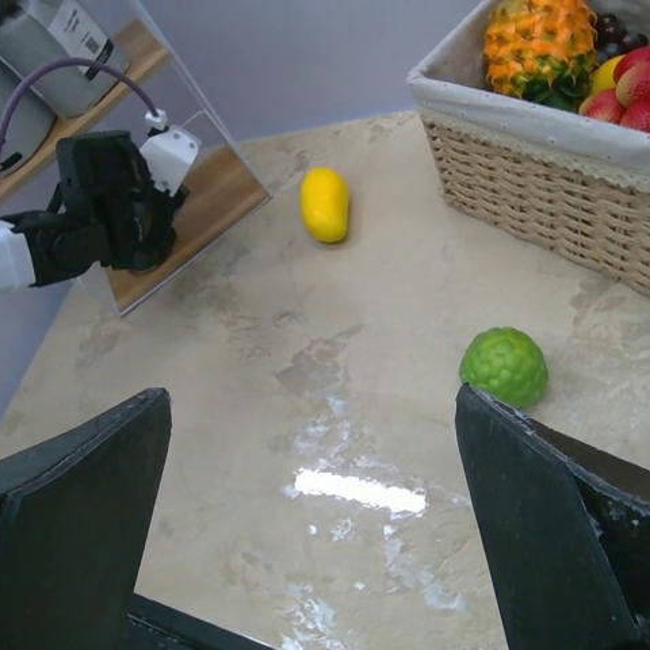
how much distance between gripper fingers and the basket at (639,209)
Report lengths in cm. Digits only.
38.8
